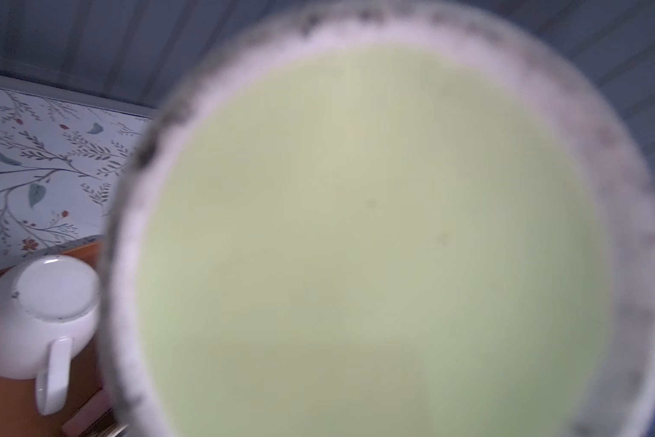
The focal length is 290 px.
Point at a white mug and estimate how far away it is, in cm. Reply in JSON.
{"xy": [35, 313], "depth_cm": 20.3}
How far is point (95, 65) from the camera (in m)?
0.418
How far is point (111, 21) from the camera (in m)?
0.379
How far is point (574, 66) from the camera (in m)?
0.443
